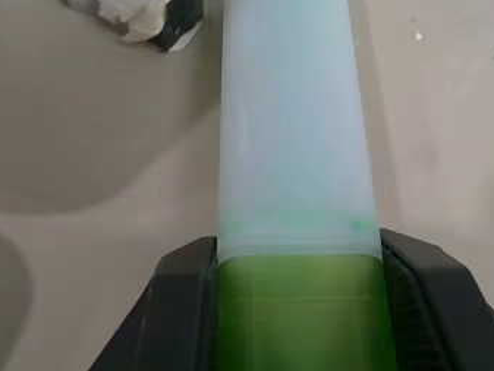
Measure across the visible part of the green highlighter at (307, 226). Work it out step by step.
Real size ≈ 2.5 cm
Opposite edges: (220, 226), (377, 226)
Size in pixels = 377 - 220 = 157 px
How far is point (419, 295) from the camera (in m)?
0.074
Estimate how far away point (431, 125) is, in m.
0.123
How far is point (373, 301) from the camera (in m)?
0.084
